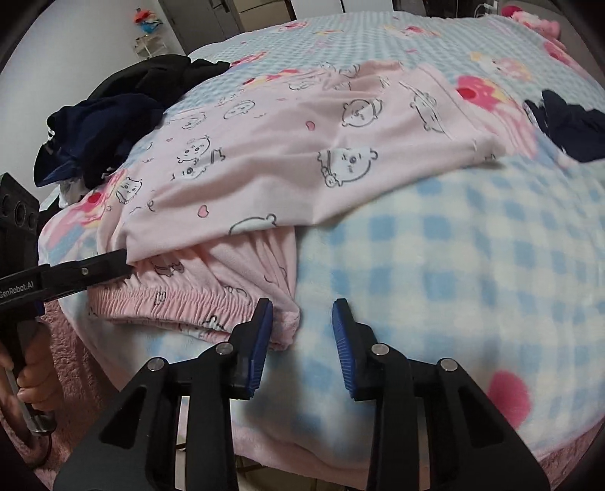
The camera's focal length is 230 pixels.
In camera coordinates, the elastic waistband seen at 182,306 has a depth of 12 cm.
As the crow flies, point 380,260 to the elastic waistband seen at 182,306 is 11 cm.
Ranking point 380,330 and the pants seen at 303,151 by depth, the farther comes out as the pants seen at 303,151.
